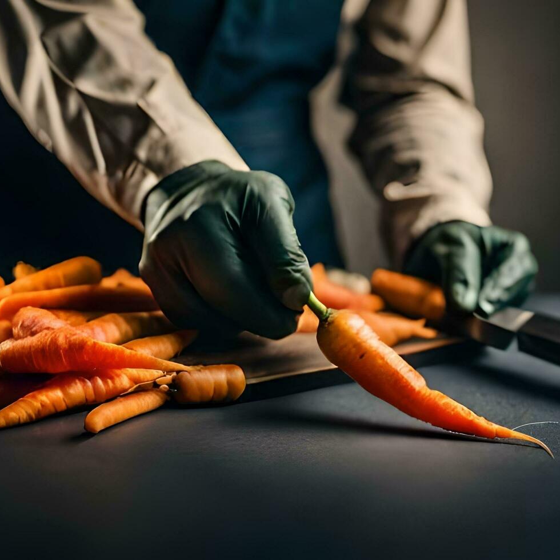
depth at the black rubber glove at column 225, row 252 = 0.67 m
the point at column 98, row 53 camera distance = 0.79 m
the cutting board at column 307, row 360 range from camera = 0.71 m
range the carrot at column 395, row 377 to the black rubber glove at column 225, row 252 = 0.13 m
